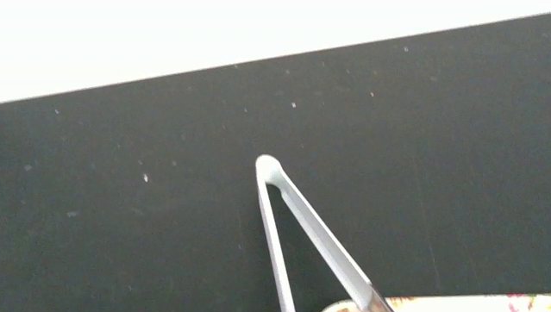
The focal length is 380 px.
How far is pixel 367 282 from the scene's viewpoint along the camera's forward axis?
18.2cm

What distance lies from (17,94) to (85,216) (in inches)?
11.20

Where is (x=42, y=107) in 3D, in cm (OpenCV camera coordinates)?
(-26.0, -5.4, 41.6)

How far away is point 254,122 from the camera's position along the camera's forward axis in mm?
352

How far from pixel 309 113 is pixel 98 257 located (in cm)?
21.6

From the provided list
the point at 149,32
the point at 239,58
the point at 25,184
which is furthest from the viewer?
the point at 239,58

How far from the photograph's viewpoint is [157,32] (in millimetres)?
448

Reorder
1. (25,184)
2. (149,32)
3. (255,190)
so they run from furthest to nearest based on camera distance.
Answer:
(149,32), (25,184), (255,190)

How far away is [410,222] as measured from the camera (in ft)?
0.805

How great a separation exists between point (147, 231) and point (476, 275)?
20.9 cm

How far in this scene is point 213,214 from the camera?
0.266 metres

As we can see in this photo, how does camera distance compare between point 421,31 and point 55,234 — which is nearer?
point 55,234

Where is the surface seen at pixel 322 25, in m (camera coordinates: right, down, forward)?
(0.060, -0.166, 0.484)

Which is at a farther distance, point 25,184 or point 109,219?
point 25,184

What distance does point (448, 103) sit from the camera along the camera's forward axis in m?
0.350

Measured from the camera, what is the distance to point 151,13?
1.424 feet

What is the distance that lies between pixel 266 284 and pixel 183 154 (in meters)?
0.150

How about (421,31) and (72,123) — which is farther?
(421,31)

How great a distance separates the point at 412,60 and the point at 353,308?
12.54 inches

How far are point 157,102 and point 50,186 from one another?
0.457 ft

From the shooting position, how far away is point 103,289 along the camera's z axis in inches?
8.85

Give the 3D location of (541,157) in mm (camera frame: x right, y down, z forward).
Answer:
(202, 1, 284)

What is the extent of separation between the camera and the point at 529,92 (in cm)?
35.5
